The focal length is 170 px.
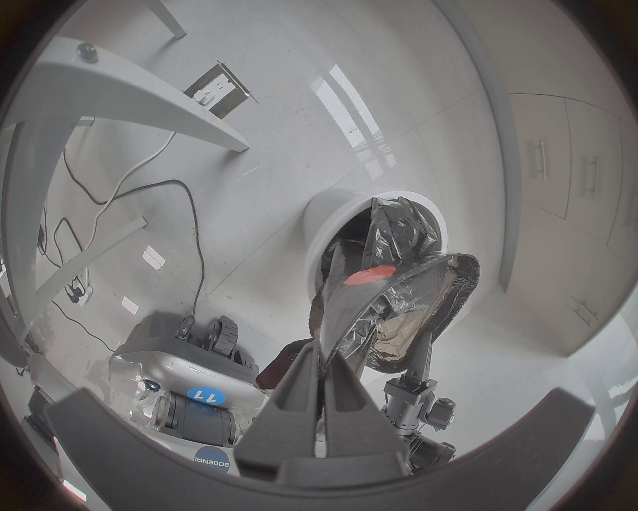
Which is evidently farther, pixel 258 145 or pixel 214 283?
pixel 214 283

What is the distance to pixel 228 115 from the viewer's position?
0.28m

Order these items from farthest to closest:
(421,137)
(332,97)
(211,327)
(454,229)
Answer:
1. (454,229)
2. (211,327)
3. (421,137)
4. (332,97)

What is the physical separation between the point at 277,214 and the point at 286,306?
11.87 inches

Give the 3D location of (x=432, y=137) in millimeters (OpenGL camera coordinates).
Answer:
(333, 346, -384)

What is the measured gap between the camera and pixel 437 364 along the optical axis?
88.6cm

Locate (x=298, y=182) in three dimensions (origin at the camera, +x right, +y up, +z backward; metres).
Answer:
(-0.048, 0.172, -0.385)

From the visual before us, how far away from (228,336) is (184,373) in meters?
0.17

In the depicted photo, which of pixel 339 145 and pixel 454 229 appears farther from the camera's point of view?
pixel 454 229

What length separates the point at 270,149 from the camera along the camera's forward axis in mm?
337

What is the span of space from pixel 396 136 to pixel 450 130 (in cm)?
22.6

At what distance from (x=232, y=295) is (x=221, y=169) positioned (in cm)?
35.3

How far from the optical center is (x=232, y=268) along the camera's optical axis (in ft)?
1.46

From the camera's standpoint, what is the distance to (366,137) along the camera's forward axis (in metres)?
0.36

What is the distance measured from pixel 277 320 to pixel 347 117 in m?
0.63

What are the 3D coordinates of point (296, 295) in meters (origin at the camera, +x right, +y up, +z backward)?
(-0.069, -0.125, -0.534)

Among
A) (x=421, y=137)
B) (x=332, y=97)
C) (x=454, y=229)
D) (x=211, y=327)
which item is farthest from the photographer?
(x=454, y=229)

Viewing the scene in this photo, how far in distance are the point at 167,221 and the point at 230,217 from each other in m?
0.18

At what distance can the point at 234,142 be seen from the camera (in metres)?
0.23

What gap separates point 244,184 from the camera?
358 millimetres

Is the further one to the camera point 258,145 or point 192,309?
point 192,309

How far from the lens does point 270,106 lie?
29.1 cm

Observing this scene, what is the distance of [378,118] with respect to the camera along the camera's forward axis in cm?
34.3
